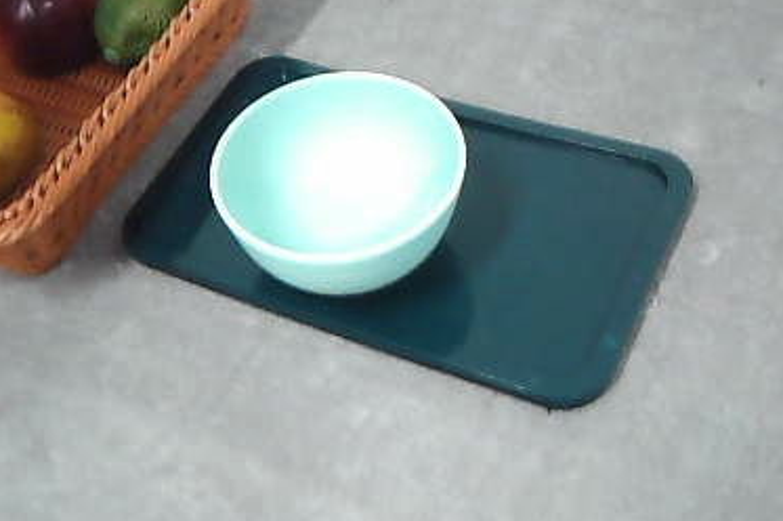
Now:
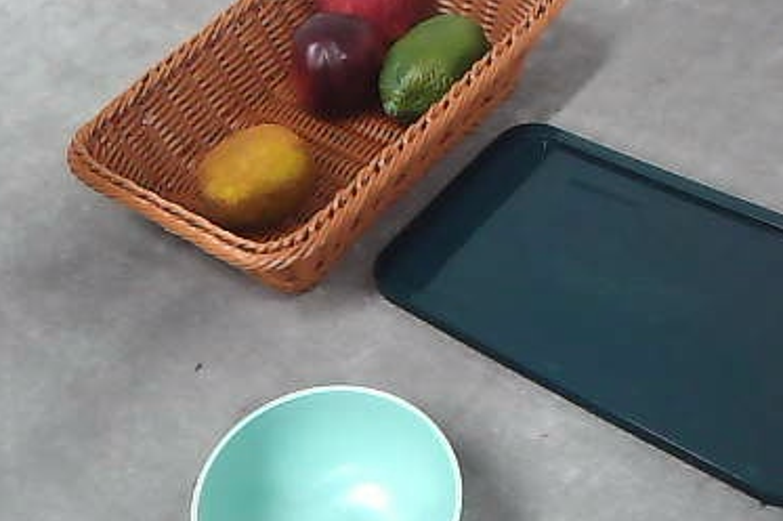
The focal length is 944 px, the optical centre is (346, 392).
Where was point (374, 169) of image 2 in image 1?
[98, 121]
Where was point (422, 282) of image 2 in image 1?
[180, 242]
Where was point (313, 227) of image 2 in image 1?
[37, 193]
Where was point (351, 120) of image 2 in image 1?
[73, 75]
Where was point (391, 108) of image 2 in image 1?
[111, 54]
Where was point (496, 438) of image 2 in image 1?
[278, 392]
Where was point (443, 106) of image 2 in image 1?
[165, 44]
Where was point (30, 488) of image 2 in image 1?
out of view
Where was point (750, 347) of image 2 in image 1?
[516, 256]
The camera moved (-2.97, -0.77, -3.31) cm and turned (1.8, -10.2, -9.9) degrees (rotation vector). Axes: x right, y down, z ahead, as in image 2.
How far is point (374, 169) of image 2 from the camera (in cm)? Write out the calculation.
Same point in image 1: (98, 121)
Lens distortion: small
Without the rotation = (98, 121) rotated by (-1.8, 10.2, 9.9) degrees = (317, 136)
Disparity in x = 317 − 374 = -57 px
Pixels from centre = 317 − 346 = -29 px
Depth = (focal length × move right − pixels from centre × move ahead) ÷ disparity = (944 × (-2.97) − (-29) × (-3.31)) ÷ (-57) = (-2803.68 − 95.99) ÷ (-57) = -2899.67 ÷ (-57) = 50.9 cm
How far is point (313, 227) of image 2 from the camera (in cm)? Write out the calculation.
Same point in image 1: (37, 193)
Lens distortion: small
Without the rotation = (37, 193) rotated by (-1.8, 10.2, 9.9) degrees = (249, 197)
Disparity in x = 249 − 313 = -64 px
Pixels from centre = 249 − 346 = -97 px
Depth = (focal length × move right − pixels from centre × move ahead) ÷ disparity = (944 × (-2.97) − (-97) × (-3.31)) ÷ (-64) = (-2803.68 − 321.07) ÷ (-64) = -3124.75 ÷ (-64) = 48.8 cm
